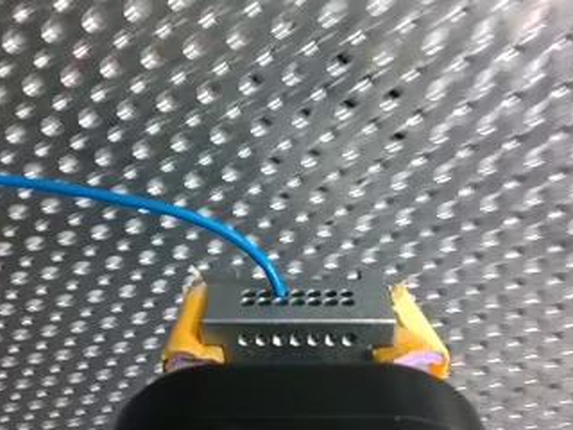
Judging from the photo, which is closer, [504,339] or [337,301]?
[337,301]

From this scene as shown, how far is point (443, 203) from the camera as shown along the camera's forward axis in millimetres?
263

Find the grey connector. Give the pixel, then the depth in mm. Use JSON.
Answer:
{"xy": [298, 314], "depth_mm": 122}

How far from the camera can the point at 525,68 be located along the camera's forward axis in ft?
0.749

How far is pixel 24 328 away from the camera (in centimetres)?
33.2

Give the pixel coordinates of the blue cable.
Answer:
(113,197)

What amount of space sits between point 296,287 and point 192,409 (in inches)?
2.17

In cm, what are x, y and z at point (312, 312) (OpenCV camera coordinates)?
(0.6, 2.2, 12.3)

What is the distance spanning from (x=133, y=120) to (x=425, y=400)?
0.212 meters

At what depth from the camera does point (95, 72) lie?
0.812 ft

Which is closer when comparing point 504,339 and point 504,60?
point 504,60

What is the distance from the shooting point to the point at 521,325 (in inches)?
11.60

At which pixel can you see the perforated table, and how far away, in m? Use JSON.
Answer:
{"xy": [461, 162], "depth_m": 0.251}

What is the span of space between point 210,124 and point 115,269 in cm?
10.6

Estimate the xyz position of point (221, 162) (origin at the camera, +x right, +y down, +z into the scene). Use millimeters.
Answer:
(-32, -26, 263)

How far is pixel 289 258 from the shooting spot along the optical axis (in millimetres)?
288

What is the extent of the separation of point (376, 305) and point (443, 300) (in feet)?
0.589

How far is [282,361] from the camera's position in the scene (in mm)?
123

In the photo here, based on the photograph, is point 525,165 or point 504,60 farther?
point 525,165

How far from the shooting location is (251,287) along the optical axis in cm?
13.4
